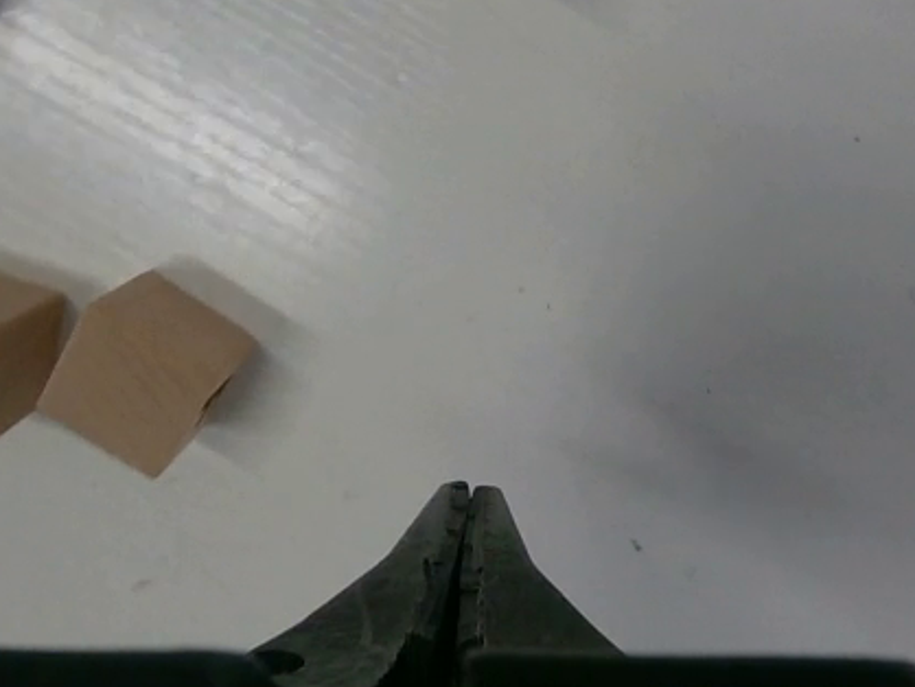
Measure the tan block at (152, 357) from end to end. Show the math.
Actual span ≈ 4.0 cm
Endpoints: (96, 444), (192, 297)
Span in the image = √((192 - 96)² + (444 - 297)²) = 176 px
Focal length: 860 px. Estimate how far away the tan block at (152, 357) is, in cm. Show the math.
Depth = focal length · actual span / span in the image = 860 · 4.0 / 176 = 19.5 cm
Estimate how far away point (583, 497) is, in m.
0.220
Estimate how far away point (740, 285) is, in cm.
19.7
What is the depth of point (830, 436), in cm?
20.9
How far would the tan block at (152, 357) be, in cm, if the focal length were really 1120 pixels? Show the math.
Depth = focal length · actual span / span in the image = 1120 · 4.0 / 176 = 25.5 cm
